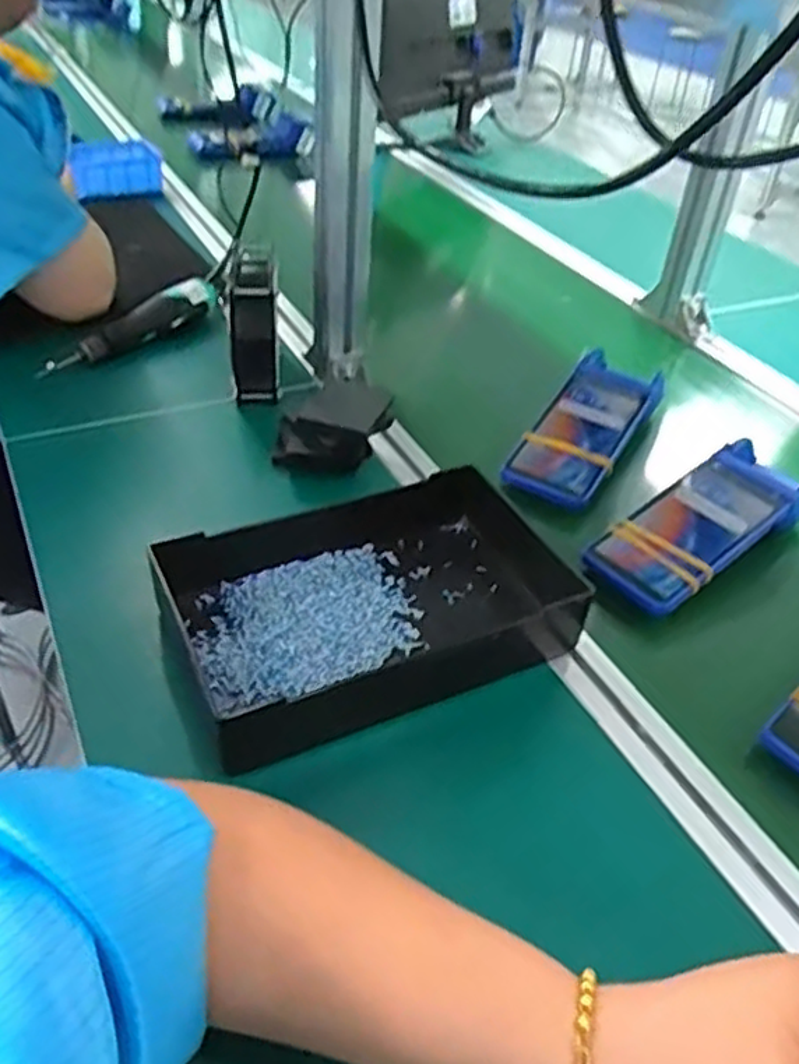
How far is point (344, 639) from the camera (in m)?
0.554
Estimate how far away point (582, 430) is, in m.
0.767
